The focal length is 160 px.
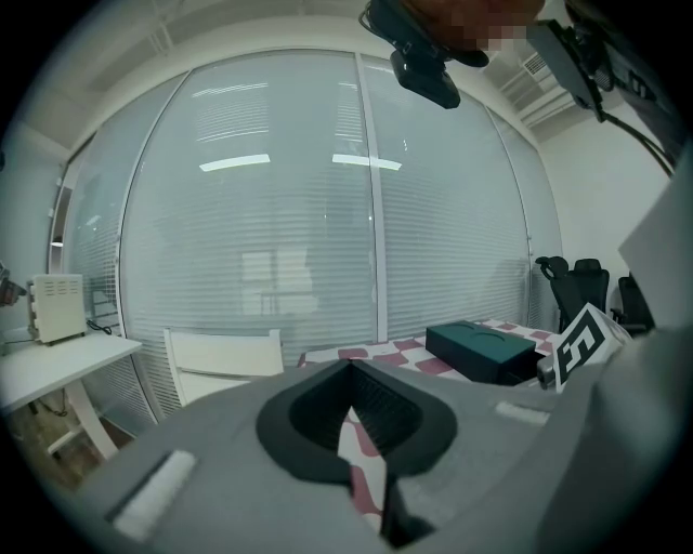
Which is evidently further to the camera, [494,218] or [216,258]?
[494,218]

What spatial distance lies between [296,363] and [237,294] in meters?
0.269

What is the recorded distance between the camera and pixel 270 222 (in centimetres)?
44.0

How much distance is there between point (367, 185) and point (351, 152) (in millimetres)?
142

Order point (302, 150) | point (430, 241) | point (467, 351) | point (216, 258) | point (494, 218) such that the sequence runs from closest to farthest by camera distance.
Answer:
1. point (467, 351)
2. point (216, 258)
3. point (302, 150)
4. point (430, 241)
5. point (494, 218)

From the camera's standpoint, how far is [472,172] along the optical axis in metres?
0.597

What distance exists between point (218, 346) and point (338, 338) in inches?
12.97

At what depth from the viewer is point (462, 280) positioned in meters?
0.584

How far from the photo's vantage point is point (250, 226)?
428mm

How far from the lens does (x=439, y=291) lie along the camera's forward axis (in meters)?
0.561

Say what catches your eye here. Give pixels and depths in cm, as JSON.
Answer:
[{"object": "teal lid", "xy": [482, 350], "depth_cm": 25.4}]

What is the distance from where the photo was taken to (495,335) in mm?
293

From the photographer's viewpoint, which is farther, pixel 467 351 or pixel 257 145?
pixel 257 145

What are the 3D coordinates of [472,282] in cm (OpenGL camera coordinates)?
(52.9, -2.4, -59.6)

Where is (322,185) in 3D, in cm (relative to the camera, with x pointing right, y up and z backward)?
(-8.1, 28.9, -47.0)

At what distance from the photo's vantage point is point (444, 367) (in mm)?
321

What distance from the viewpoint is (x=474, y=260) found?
59.6 cm

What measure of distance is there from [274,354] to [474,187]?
1.006m
